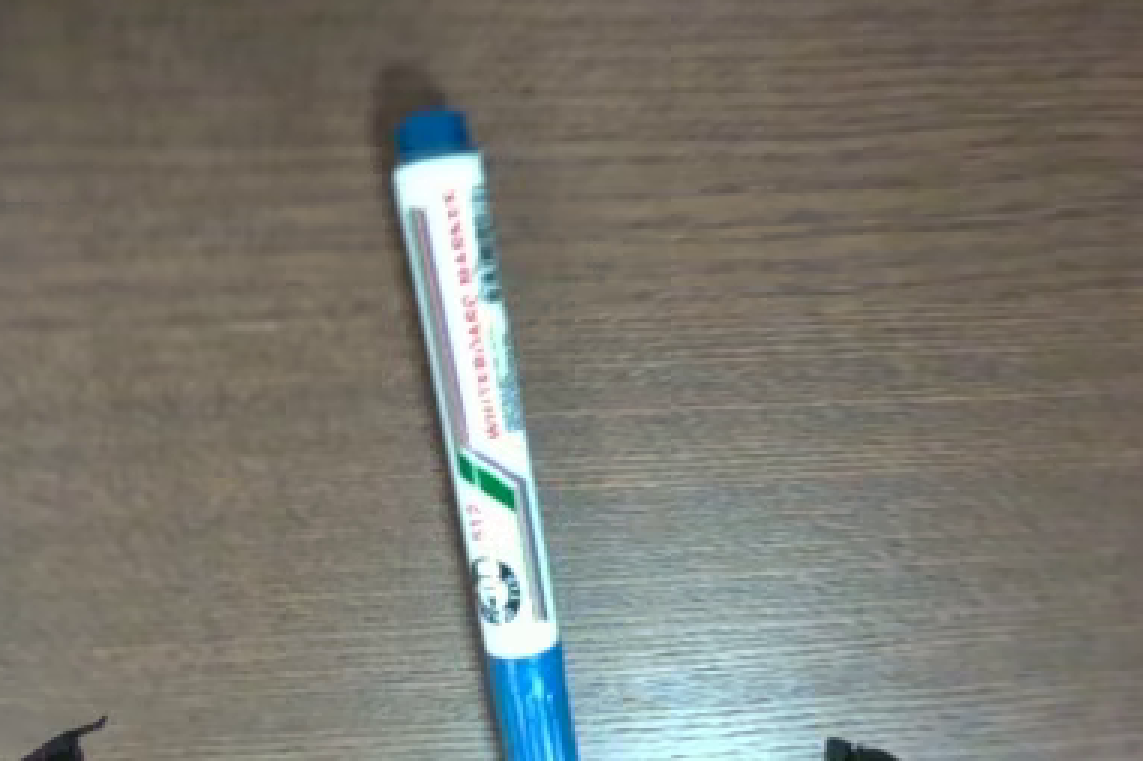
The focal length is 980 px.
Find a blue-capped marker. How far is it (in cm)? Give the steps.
Location: (440, 166)
Edge pixels: (454, 478), (531, 465)
Span in the image = sqrt((531 - 454)^2 + (478 - 465)^2) = 78 px
Physical span: about 1.5 cm
Depth = focal length * physical span / span in the image = 980 * 1.5 / 78 = 18.8 cm
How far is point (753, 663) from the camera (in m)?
0.209
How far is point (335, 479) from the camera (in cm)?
19.4
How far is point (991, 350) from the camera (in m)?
0.203
